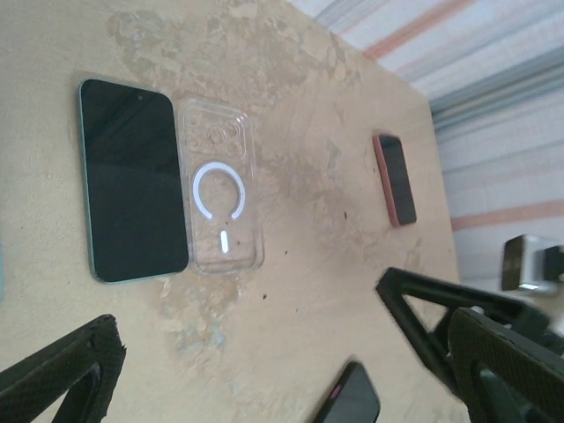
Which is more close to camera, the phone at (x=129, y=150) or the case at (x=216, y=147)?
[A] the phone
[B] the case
A
